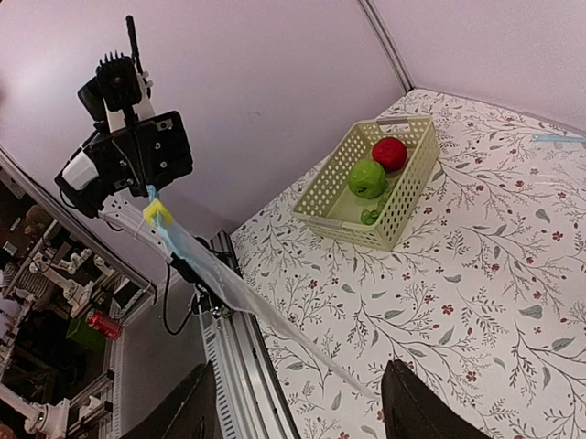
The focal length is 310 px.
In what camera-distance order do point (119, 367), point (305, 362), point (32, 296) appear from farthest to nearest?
1. point (32, 296)
2. point (119, 367)
3. point (305, 362)

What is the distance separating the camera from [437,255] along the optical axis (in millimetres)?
456

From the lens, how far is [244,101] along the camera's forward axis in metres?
0.766

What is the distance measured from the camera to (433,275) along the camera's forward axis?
1.434 feet

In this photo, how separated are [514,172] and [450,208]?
14.1 centimetres

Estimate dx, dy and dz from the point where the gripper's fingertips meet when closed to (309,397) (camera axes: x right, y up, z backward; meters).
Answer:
(0.022, -0.214, -0.320)

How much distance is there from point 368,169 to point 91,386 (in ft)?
3.280

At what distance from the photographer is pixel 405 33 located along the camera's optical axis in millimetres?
711

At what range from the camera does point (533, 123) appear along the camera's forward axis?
48.7cm

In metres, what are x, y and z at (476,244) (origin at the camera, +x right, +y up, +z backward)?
(0.279, -0.040, -0.423)

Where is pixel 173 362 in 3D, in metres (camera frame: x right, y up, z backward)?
(-0.279, -0.333, -0.633)

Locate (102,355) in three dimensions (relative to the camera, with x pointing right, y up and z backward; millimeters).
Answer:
(-1880, -1340, -2458)

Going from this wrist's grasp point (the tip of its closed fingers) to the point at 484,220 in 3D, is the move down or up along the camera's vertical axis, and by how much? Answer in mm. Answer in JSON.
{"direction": "up", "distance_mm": 48}

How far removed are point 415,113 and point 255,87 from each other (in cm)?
42.4

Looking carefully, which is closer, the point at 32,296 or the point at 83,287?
the point at 83,287

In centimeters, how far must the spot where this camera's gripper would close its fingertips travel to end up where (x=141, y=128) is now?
26.8

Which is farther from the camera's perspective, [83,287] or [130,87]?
[83,287]

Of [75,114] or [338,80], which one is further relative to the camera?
[338,80]

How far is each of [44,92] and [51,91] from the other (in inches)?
0.87

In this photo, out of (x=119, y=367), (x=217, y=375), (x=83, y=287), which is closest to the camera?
(x=217, y=375)

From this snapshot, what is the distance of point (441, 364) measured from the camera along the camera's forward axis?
0.341 metres

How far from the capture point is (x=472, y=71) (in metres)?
0.605

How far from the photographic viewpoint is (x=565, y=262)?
312 mm

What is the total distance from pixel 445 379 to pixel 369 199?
1.273ft

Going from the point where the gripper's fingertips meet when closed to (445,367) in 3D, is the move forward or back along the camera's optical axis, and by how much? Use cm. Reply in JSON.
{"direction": "forward", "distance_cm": 24.3}

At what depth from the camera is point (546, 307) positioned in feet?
0.975

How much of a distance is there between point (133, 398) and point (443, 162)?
903 millimetres
